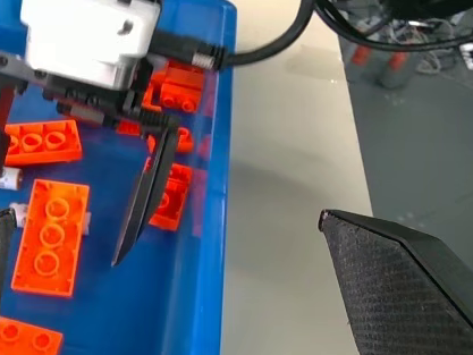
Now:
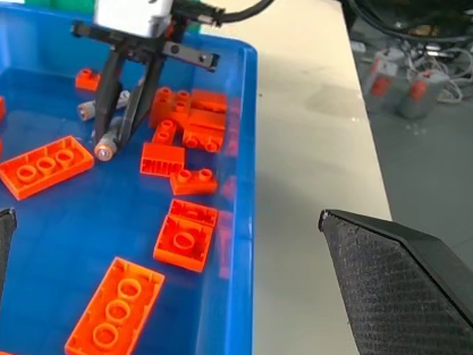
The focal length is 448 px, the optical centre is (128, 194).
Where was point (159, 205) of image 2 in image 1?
[135, 164]
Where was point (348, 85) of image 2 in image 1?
[328, 47]
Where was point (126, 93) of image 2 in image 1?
hidden
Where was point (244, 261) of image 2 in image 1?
[217, 217]
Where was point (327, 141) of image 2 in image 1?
[305, 103]
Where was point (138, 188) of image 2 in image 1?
[114, 147]
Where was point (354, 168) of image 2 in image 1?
[330, 130]
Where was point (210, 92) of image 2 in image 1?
hidden
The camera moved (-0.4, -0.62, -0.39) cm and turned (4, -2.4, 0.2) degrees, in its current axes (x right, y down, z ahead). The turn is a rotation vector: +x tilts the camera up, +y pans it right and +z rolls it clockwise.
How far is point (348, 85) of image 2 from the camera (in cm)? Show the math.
In image 1: (328, 47)
Lens distortion: small
Corrected for the turn = (328, 47) rotated by (-4, 2.4, -0.2) degrees = (346, 78)
Parallax in y = 78 - 85 = -7 px, too small to triangulate
Depth: about 45.9 cm
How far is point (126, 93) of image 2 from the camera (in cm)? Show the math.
In image 1: hidden, so can't triangulate
Depth: about 35.8 cm
